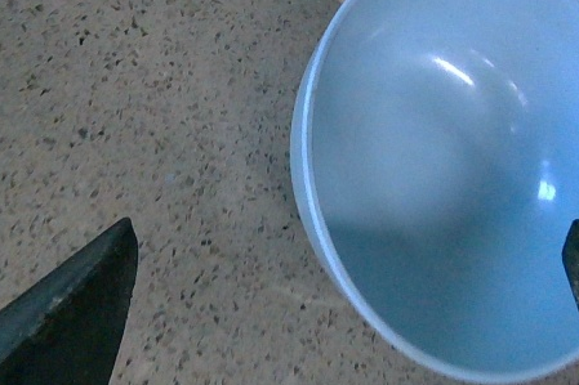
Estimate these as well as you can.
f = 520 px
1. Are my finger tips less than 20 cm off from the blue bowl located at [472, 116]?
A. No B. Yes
B
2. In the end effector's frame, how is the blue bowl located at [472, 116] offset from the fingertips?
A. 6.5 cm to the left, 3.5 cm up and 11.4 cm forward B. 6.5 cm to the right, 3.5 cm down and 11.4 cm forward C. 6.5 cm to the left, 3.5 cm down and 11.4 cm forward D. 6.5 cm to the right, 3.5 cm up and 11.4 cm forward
B
